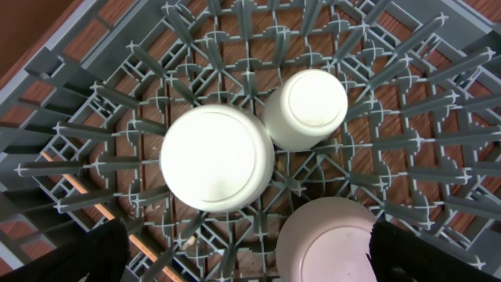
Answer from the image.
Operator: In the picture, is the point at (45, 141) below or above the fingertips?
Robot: above
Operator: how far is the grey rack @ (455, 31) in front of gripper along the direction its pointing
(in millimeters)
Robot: 250
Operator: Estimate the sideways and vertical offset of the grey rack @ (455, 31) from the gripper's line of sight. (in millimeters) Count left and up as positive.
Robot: (-241, 64)
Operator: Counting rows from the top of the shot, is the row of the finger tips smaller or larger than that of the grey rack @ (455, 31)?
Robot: larger
